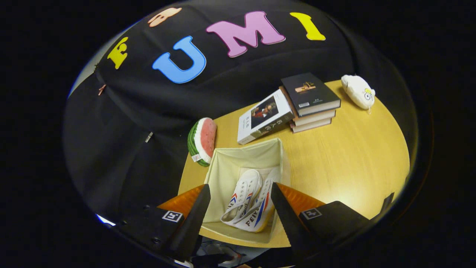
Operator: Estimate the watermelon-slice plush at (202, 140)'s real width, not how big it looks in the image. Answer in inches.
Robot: Somewhere near 5.5 inches.
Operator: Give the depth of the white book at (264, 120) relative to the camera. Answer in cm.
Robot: Depth: 45.1 centimetres.
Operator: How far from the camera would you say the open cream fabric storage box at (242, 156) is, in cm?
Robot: The depth is 35.7 centimetres.
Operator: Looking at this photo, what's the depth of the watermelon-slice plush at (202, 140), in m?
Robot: 0.553 metres or so.
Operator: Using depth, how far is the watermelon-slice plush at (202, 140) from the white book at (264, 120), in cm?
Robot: The distance is about 30.4 centimetres.
